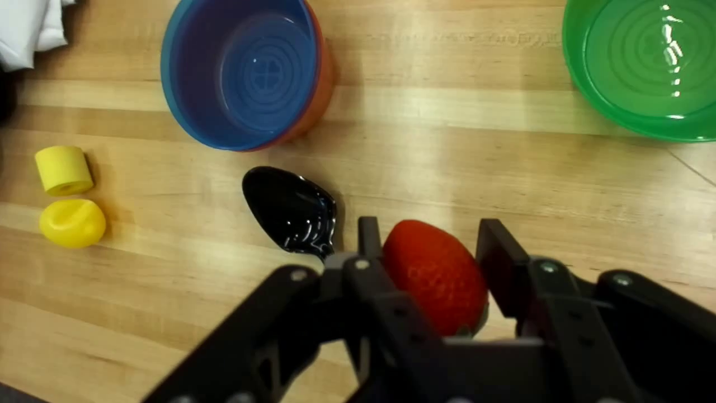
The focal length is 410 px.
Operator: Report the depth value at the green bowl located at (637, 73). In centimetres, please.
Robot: Roughly 24 cm from the viewpoint.
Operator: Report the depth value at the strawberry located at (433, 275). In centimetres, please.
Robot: Roughly 14 cm from the viewpoint.
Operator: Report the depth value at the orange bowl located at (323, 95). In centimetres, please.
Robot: Roughly 29 cm from the viewpoint.
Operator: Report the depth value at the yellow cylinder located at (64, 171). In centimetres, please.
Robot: Roughly 37 cm from the viewpoint.
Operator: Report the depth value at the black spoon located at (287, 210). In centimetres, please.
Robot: Roughly 30 cm from the viewpoint.
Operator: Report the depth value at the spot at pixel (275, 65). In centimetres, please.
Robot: Roughly 31 cm from the viewpoint.
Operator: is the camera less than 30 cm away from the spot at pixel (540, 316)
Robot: Yes.
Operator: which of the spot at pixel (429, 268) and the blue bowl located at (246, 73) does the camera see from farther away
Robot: That would be the blue bowl located at (246, 73).
